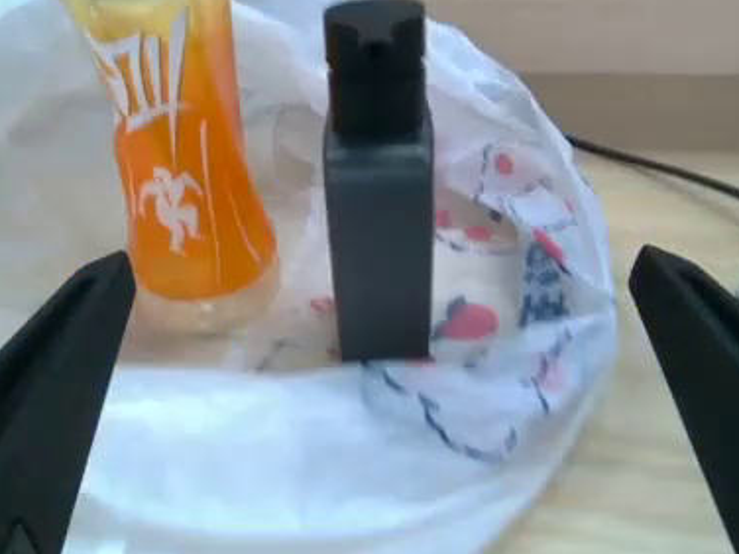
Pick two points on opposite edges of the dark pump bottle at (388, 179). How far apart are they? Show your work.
Actual size ≈ 3.4 cm
Opposite edges: (325, 179), (433, 179)
Size in pixels = 433 − 325 = 108 px
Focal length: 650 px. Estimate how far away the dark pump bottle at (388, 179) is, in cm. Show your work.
Depth = focal length × actual size ÷ size in pixels = 650 × 3.4 ÷ 108 = 20.5 cm
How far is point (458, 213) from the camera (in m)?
0.331
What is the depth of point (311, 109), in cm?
35.3
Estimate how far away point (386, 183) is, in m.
0.202
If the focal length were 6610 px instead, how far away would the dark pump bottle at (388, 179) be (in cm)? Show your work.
Depth = focal length × actual size ÷ size in pixels = 6610 × 3.4 ÷ 108 = 208.1 cm
